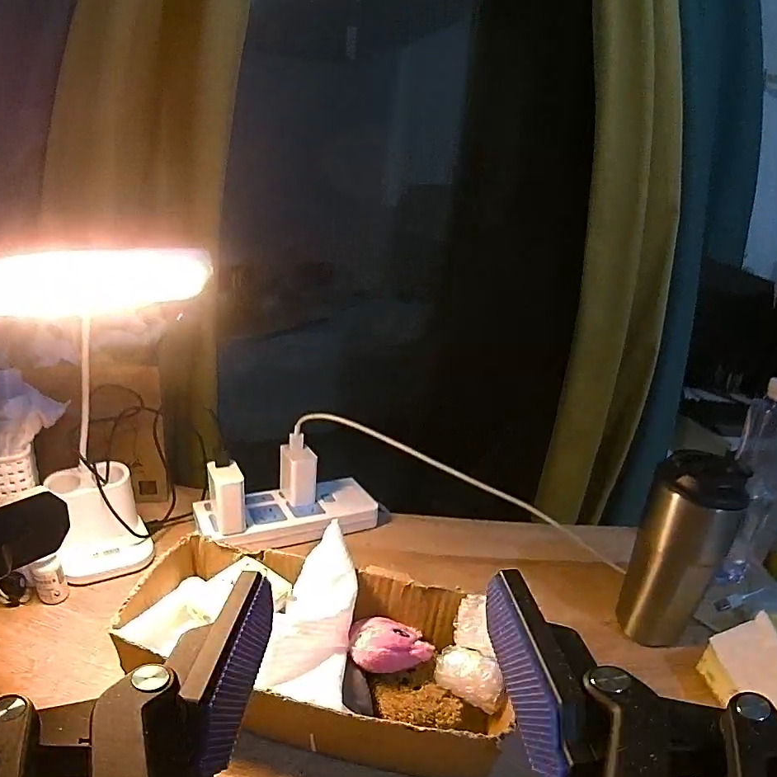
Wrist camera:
which direction does the steel tumbler at (675, 551) need to be dragged to reach the shallow cardboard box at (387, 736), right or left?
Answer:
left
Determine if the white power strip at (288, 514) sits right or left of the tissue pack at (766, 666) in the picture.
Answer:
left
How far should the lit desk lamp at (94, 283) move left/right, up/down and forward/back, in the camera's frame, to reach where the pink plush toy at (391, 642) is? Give it in m.
Answer:
0.179 m to the right, 0.223 m down and 0.047 m forward
